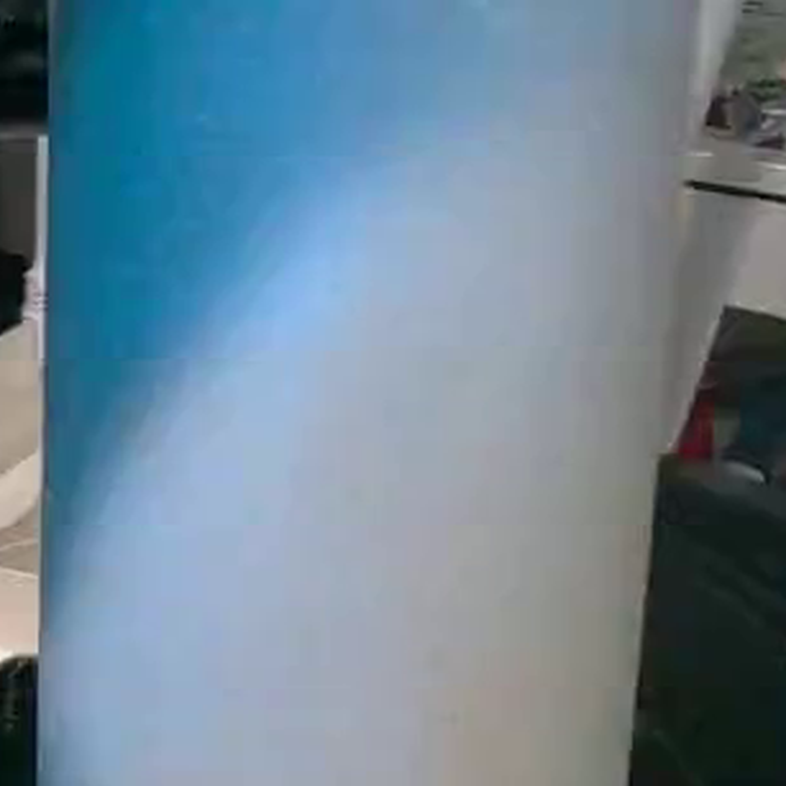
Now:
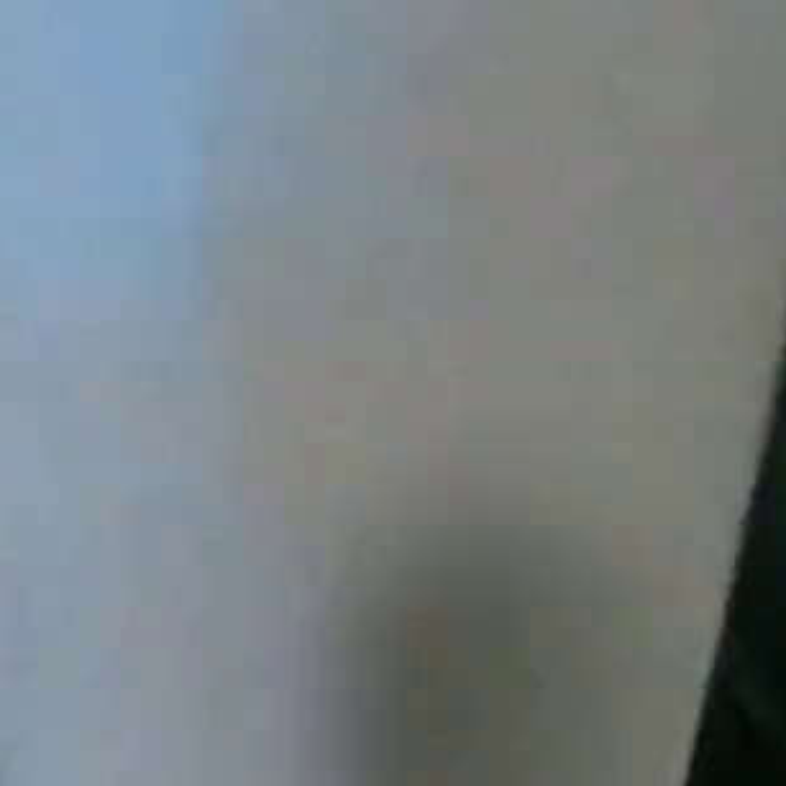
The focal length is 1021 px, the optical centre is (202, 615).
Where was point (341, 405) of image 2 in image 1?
out of view
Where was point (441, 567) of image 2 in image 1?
out of view
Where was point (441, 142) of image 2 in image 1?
out of view
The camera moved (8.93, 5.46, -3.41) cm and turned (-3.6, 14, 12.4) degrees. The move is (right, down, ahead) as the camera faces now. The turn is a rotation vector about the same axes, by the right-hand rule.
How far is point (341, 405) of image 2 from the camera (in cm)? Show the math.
In image 1: out of view, so can't triangulate
Depth ≈ 4.8 cm
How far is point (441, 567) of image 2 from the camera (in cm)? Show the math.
In image 1: out of view, so can't triangulate
Depth ≈ 5.1 cm
